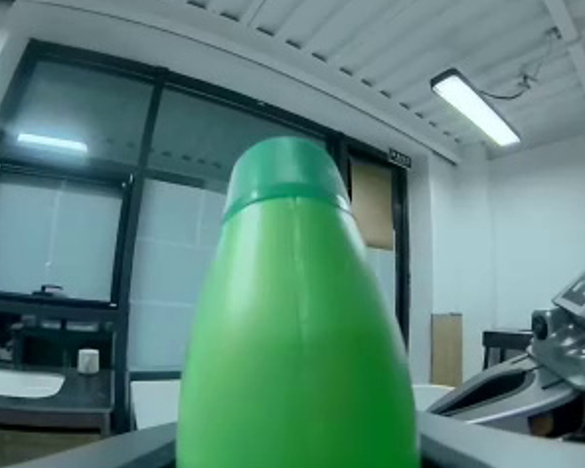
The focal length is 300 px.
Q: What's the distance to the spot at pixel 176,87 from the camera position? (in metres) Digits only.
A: 1.942
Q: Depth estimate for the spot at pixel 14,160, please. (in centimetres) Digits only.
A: 127.8
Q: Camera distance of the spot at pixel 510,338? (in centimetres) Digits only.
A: 218.4
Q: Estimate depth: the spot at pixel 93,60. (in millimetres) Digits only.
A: 1613
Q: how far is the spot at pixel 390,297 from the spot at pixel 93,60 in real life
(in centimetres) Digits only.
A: 308.5
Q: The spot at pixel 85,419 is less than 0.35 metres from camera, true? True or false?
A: False.
